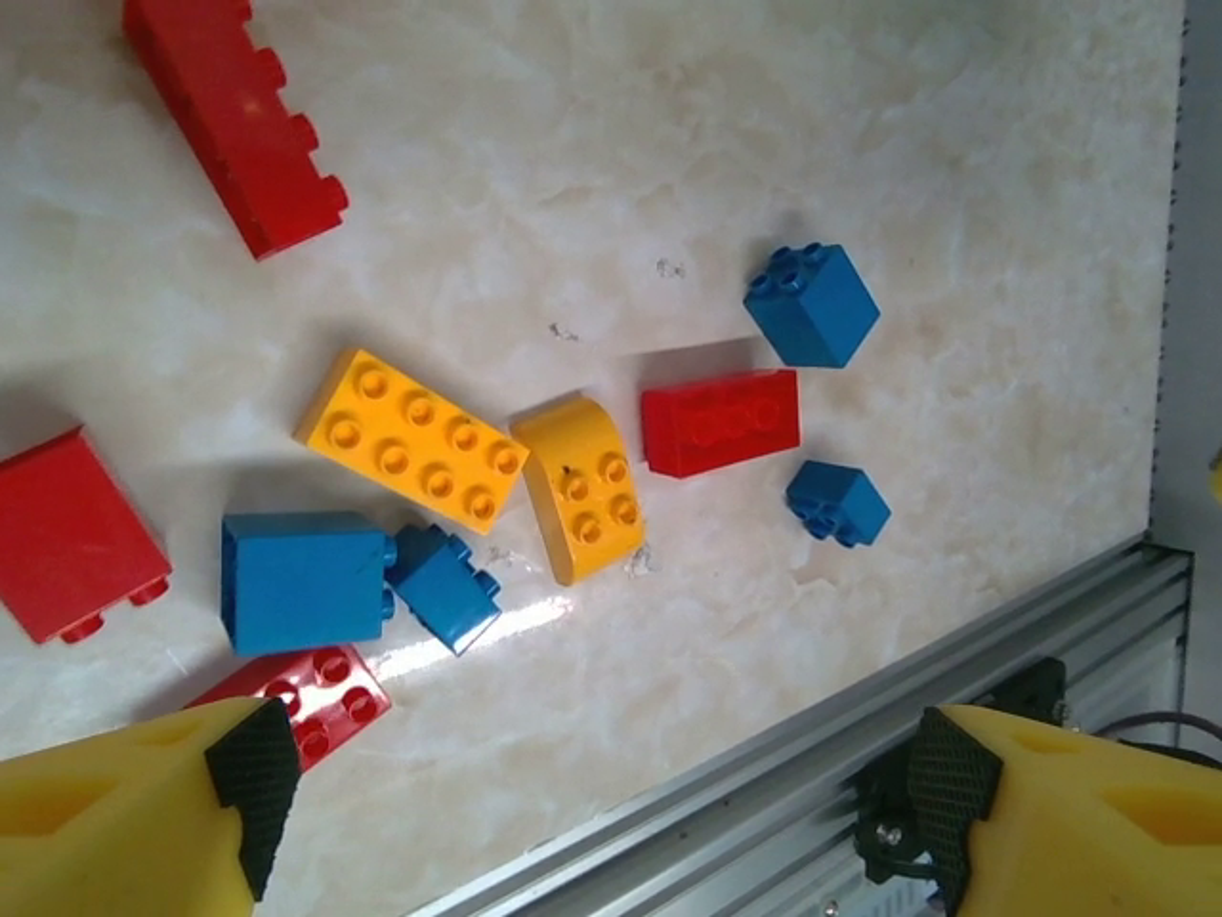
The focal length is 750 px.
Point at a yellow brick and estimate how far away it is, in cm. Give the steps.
Position in the image: (375, 421)
Opposite edges: (321, 390), (507, 496)
Apparent size = sqrt((507 - 321)^2 + (496 - 390)^2) = 214 px
Physical size ≈ 6.5 cm
Depth = focal length * physical size / apparent size = 750 * 6.5 / 214 = 22.8 cm
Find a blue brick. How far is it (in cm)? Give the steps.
Position in the image: (812, 306)
Opposite edges: (777, 253), (848, 359)
Apparent size = sqrt((848 - 777)^2 + (359 - 253)^2) = 128 px
Physical size ≈ 5.2 cm
Depth = focal length * physical size / apparent size = 750 * 5.2 / 128 = 30.5 cm
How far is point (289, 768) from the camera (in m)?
0.09
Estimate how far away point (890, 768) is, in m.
0.41
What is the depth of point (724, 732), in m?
0.34
